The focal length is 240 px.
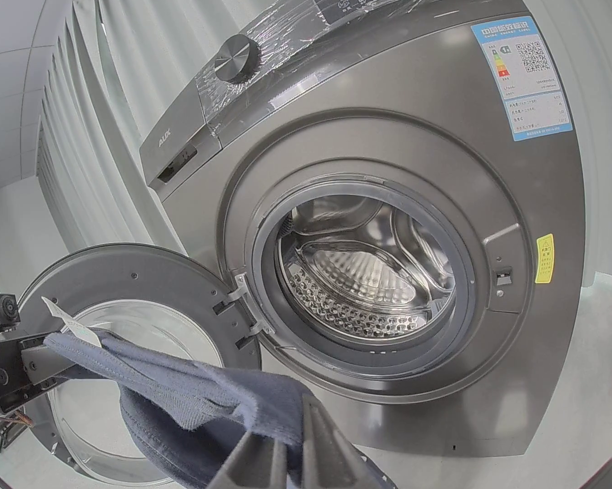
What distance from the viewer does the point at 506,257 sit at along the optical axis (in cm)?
21.2

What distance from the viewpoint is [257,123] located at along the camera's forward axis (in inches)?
10.63

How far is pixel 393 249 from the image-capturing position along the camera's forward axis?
1.852 feet

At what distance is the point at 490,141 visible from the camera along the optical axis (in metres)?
0.18

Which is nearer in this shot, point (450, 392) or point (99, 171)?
point (450, 392)

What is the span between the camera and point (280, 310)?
414 mm

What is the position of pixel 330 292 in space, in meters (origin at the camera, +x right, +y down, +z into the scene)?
(0.070, 0.137, 0.668)

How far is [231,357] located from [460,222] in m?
0.40

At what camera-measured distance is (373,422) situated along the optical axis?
1.323ft

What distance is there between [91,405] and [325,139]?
20.17 inches

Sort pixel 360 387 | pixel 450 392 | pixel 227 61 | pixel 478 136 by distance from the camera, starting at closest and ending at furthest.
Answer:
1. pixel 478 136
2. pixel 227 61
3. pixel 450 392
4. pixel 360 387

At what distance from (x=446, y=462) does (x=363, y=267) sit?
53.0 centimetres

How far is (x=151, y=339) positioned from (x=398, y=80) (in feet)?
1.50

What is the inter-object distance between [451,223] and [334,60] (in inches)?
8.00

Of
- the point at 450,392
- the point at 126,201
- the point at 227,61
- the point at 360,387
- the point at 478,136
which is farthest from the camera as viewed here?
the point at 126,201

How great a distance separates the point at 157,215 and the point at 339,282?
3.870 ft

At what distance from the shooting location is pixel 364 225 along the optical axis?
57.8 centimetres

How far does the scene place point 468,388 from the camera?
27.9 centimetres

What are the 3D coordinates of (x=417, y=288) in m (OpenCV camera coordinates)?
(0.294, 0.109, 0.582)

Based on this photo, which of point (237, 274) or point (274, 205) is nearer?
point (274, 205)

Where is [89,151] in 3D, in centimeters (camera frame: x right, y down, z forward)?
(-148.9, -70.4, 122.4)

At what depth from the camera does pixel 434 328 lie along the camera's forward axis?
0.34 m

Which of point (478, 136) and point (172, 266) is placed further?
point (172, 266)
